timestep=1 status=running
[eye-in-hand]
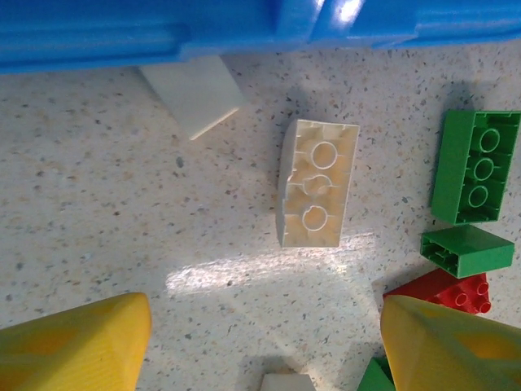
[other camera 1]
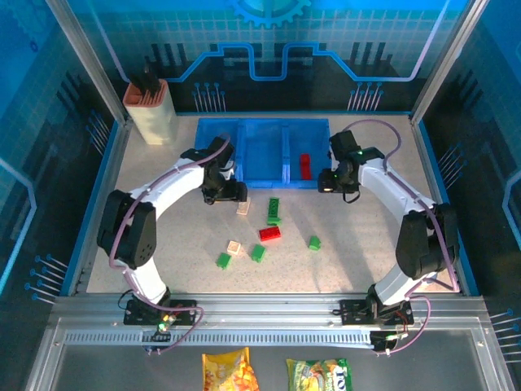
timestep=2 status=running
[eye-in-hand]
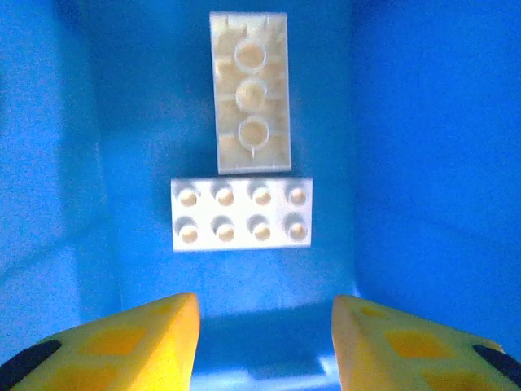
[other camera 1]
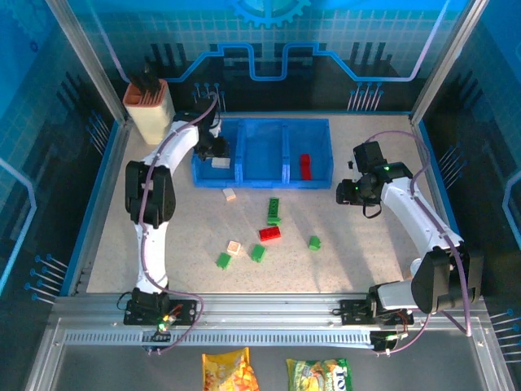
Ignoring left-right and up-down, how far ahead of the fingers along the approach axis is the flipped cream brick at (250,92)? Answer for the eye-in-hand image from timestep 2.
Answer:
7.7 cm
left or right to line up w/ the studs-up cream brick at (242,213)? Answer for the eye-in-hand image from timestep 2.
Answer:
left
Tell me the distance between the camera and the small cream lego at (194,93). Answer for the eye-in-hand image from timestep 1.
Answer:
13.8 cm
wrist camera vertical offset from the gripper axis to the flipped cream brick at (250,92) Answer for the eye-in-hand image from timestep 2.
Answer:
up by 5.0 cm
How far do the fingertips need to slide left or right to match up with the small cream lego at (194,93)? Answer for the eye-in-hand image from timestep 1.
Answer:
left by 3.2 cm
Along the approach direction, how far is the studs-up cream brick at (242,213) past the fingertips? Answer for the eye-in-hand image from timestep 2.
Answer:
5.6 cm
